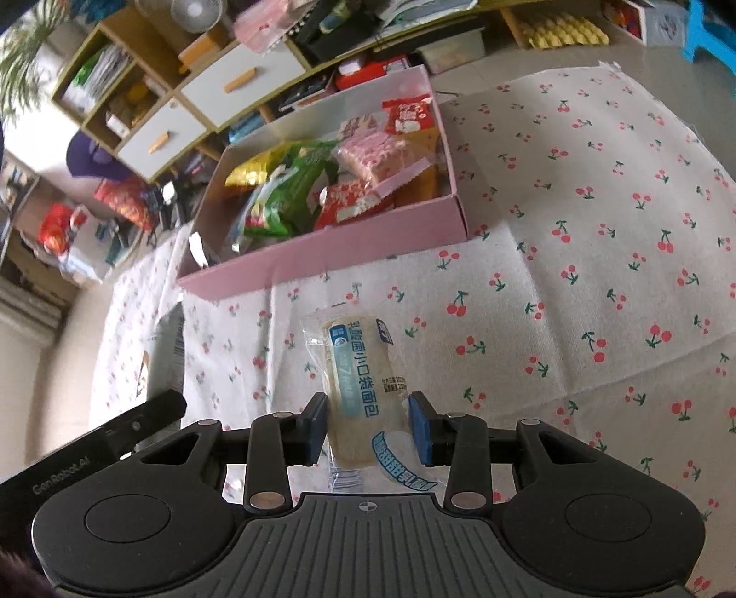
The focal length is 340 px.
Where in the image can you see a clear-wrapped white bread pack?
(361, 382)

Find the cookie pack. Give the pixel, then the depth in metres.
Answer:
(163, 354), 0.171 metres

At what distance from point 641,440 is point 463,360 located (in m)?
0.114

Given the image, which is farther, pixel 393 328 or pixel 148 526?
pixel 393 328

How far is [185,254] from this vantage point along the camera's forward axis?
0.288m

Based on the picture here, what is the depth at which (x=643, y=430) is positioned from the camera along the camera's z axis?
128 mm

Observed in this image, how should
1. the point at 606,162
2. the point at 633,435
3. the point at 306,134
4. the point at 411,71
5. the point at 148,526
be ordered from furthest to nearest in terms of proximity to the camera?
the point at 306,134 > the point at 411,71 > the point at 606,162 > the point at 633,435 > the point at 148,526

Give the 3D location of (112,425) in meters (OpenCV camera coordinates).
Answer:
(-0.112, 0.047, 0.112)

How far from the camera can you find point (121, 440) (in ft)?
0.376

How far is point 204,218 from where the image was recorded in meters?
0.313

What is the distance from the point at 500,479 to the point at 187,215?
132.9 cm

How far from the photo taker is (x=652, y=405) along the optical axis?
13.0 cm

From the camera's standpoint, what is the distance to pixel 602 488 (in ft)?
0.170

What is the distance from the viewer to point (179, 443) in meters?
0.075

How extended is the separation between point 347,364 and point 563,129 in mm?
254

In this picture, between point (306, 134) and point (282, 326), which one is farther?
point (306, 134)

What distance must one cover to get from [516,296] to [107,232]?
1896mm

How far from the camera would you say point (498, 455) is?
8.3 cm

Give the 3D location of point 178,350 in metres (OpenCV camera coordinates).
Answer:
(-0.112, 0.019, 0.179)
